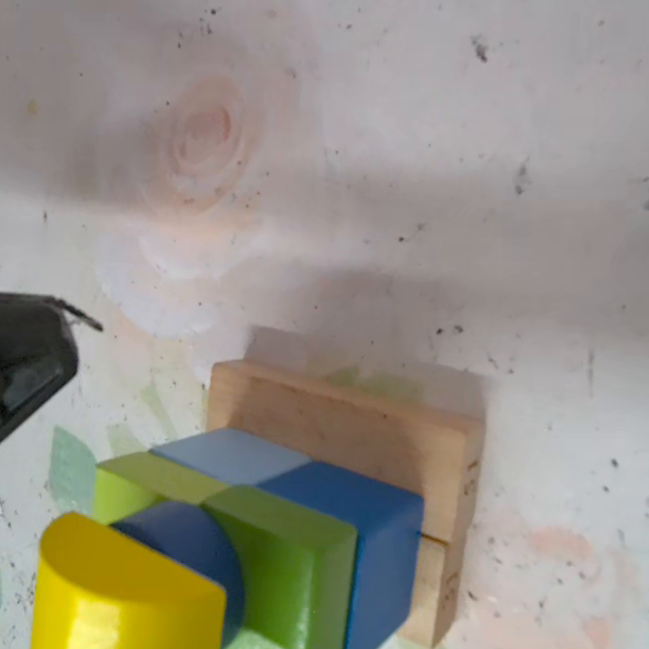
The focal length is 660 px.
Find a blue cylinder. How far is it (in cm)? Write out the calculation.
Position in the image: (173, 528)
Endpoints: (148, 507), (243, 609)
Span in pixels = √((243 − 148)² + (609 − 507)²) = 139 px
True span ≈ 2.5 cm
Depth = focal length × true span / span in pixels = 660 × 2.5 / 139 = 11.9 cm
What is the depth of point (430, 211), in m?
0.163
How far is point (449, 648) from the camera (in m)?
0.165
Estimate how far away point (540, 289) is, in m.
0.149
